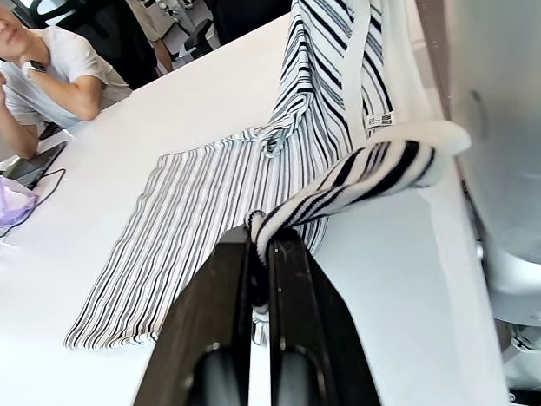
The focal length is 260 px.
Question: Need depth of the spot at pixel (437, 243) from the camera.
Answer: 205 millimeters

Question: Need depth of the spot at pixel (284, 156) from the camera.
Answer: 341 millimeters

Question: Need depth of the spot at pixel (102, 391) from the camera.
Answer: 245 millimeters

Question: Need depth of the spot at pixel (223, 259) from the camera.
Answer: 69 millimeters

Question: Need depth of the spot at pixel (194, 151) from the camera.
Answer: 469 millimeters

